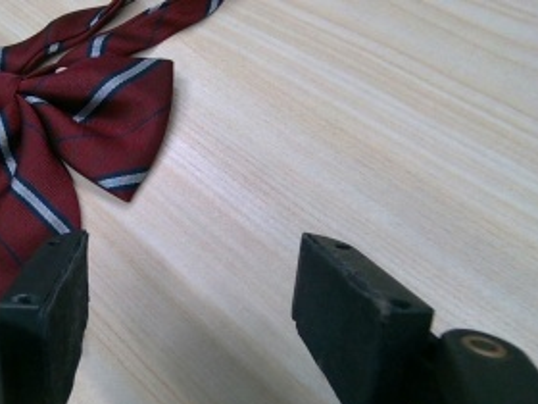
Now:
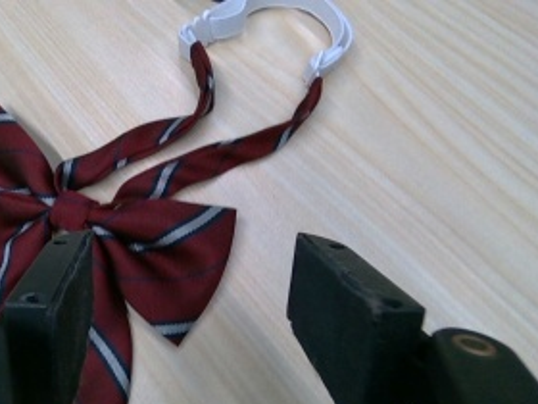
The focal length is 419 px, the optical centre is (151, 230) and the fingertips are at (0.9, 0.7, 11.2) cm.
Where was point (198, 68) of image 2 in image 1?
out of view
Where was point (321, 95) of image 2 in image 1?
out of view
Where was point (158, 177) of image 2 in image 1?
[90, 49]
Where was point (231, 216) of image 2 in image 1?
[168, 66]
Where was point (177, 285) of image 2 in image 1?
[120, 140]
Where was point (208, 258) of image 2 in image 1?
[148, 106]
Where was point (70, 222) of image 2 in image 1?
[1, 96]
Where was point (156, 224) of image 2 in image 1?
[89, 80]
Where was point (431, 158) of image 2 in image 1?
out of view
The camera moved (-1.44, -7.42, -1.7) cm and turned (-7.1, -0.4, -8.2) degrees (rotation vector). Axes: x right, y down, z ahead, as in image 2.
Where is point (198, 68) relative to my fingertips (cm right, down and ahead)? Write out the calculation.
In image 1: out of view, so can't triangulate
Depth by eye ≈ 19.0 cm
Right of the camera = (x − centre x) × depth / focal length = (198 − 151) × 19.0 / 419 = 2.1 cm
Down from the camera = (y − centre y) × depth / focal length = (68 − 230) × 19.0 / 419 = -7.3 cm
From the fingertips = (right, down, depth) − fingertips = (2.1, -7.3, 19.0) − (0.9, 0.7, 11.2) = (1.2, -8.0, 7.8) cm
Between the fingers? no
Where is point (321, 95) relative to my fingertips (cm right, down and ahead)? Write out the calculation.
In image 1: out of view, so can't triangulate
Depth by eye ≈ 18.9 cm
Right of the camera = (x − centre x) × depth / focal length = (321 − 151) × 18.9 / 419 = 7.7 cm
Down from the camera = (y − centre y) × depth / focal length = (95 − 230) × 18.9 / 419 = -6.1 cm
From the fingertips = (right, down, depth) − fingertips = (7.7, -6.1, 18.9) − (0.9, 0.7, 11.2) = (6.8, -6.8, 7.7) cm
Between the fingers? no
